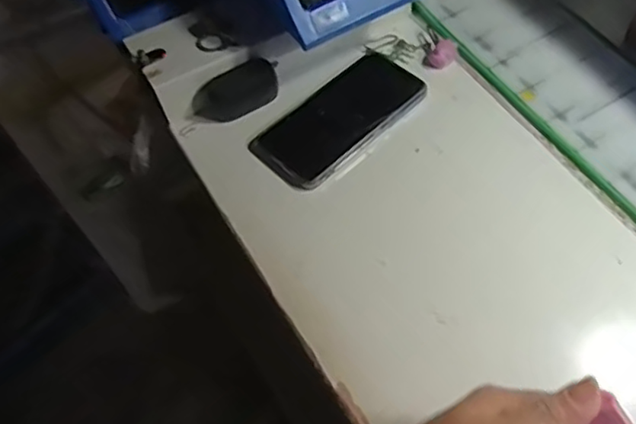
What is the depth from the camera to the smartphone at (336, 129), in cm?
52.0
